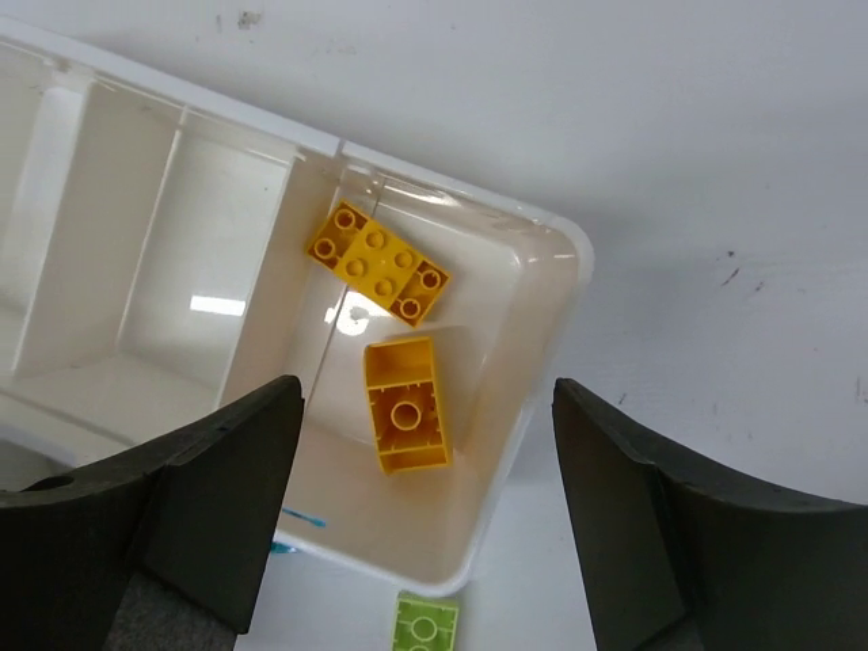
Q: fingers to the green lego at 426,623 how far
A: ~179 mm
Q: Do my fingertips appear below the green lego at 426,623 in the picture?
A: no
